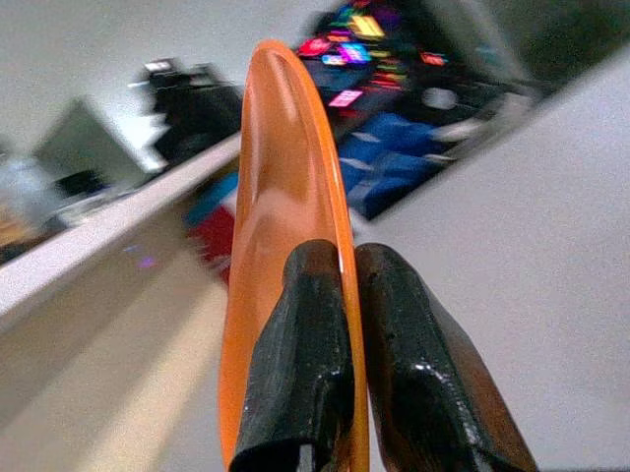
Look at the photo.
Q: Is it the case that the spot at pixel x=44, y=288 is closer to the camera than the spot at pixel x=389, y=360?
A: no
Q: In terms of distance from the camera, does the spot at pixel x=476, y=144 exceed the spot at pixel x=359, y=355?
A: yes
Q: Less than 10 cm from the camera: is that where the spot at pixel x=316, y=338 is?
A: yes
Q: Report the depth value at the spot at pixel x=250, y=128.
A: about 19.8 cm
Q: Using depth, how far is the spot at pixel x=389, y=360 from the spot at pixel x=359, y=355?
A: about 0.7 cm
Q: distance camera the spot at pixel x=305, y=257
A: about 8.1 cm
